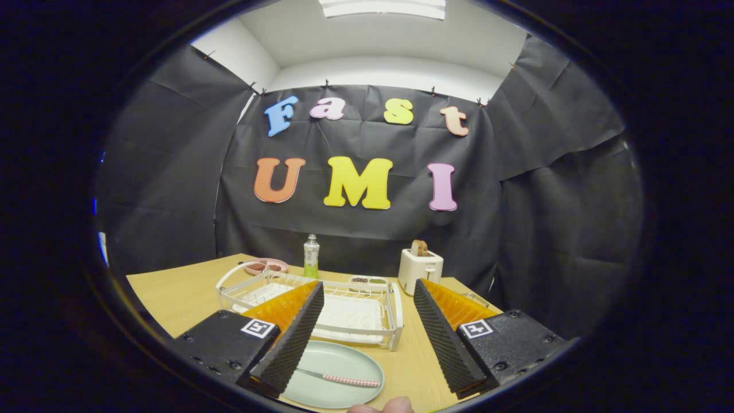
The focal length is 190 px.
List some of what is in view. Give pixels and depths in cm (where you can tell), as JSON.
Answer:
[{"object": "wooden table", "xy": [172, 293]}, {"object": "small shallow tray", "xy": [368, 280], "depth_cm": 72.9}, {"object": "pale green plate", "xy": [344, 359]}, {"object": "pink dish", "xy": [261, 265], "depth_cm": 66.1}, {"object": "clear bottle", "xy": [311, 257]}, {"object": "white toaster", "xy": [420, 269], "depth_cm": 57.9}]

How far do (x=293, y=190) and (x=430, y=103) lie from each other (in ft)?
3.69

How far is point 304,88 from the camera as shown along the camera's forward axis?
0.99 m

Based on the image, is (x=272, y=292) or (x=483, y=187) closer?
(x=272, y=292)

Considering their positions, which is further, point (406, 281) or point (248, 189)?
point (248, 189)

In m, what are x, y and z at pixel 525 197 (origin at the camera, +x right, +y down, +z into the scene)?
(0.784, -0.080, 0.697)

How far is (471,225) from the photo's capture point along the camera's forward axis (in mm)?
957

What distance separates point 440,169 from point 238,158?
121.2cm

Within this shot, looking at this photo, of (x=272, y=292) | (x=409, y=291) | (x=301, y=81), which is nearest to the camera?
(x=272, y=292)

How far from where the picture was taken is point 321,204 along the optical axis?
937 millimetres

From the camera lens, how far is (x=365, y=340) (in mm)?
284

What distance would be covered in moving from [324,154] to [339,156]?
8.7cm

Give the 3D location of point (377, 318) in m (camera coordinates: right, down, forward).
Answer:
(0.012, 0.315, 0.396)

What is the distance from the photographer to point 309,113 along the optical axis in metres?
0.97

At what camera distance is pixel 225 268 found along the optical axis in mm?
563

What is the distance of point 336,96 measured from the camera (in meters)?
1.00

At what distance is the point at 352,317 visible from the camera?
395 millimetres

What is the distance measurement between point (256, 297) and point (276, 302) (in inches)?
18.26
